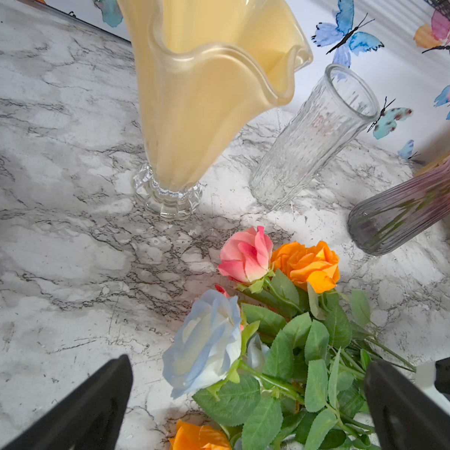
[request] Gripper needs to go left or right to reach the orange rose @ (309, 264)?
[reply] Right
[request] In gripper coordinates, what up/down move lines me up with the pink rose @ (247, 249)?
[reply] Down by 4.7 centimetres
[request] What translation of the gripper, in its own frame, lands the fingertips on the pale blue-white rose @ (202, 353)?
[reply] Left by 3.2 centimetres, down by 6.8 centimetres, forward by 6.1 centimetres
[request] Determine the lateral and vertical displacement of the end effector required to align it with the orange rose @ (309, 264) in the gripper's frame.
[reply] Right by 7.1 centimetres, down by 7.4 centimetres
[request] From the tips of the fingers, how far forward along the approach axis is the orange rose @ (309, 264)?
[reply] 17.6 centimetres
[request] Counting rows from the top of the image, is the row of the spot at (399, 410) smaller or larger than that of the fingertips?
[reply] Larger
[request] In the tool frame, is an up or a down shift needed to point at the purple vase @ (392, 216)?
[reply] Down
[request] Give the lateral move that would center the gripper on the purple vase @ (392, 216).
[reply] Right by 23.4 centimetres
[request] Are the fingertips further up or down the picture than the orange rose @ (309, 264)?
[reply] Down
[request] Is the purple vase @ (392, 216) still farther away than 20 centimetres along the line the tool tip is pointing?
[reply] Yes
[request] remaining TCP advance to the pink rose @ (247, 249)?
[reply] 16.2 centimetres
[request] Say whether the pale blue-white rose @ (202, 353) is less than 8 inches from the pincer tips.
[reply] Yes
